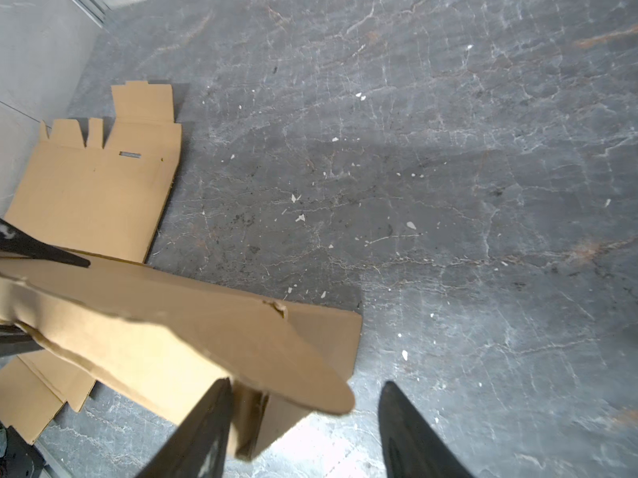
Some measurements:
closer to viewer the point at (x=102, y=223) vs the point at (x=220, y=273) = The point at (x=220, y=273).
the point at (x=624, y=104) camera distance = 8.6 inches.
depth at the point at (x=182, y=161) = 14.7 inches.
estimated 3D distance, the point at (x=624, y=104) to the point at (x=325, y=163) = 9.4 inches.
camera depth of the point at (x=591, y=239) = 8.1 inches.
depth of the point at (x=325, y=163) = 11.6 inches.
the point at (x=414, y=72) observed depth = 11.2 inches.
